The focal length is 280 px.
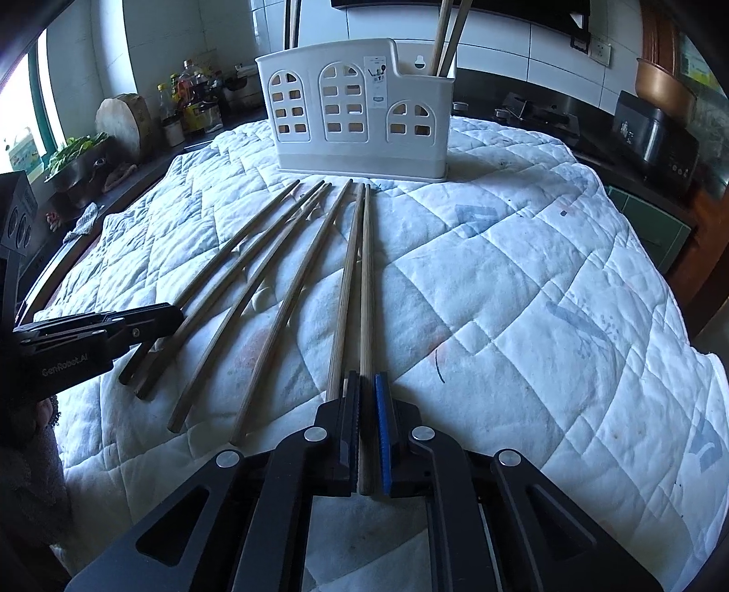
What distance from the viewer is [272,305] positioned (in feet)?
0.536

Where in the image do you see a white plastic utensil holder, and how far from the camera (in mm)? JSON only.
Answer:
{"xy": [356, 121], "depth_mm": 229}

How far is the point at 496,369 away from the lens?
0.127 meters

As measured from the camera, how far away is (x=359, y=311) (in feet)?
0.513

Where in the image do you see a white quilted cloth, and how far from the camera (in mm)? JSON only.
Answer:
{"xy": [524, 272], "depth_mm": 172}

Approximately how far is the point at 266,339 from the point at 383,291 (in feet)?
0.238

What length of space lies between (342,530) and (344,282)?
0.132 m

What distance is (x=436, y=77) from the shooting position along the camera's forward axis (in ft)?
0.589

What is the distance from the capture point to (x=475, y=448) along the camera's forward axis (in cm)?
10.3

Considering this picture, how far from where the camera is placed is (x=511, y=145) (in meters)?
0.350

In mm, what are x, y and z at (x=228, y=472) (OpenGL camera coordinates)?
(-36, -46, -57)

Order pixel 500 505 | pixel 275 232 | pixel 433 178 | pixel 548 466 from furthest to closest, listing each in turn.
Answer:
pixel 433 178, pixel 275 232, pixel 548 466, pixel 500 505

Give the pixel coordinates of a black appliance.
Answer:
(652,135)

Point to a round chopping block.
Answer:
(124, 121)

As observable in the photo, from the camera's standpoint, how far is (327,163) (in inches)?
10.71

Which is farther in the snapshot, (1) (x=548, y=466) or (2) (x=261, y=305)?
(2) (x=261, y=305)

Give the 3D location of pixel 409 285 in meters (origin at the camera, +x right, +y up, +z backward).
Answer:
(0.027, 0.006, -0.168)

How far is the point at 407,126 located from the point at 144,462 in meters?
0.316

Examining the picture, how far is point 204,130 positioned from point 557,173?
970 millimetres

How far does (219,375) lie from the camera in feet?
0.430

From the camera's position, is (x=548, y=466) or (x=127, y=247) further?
(x=127, y=247)
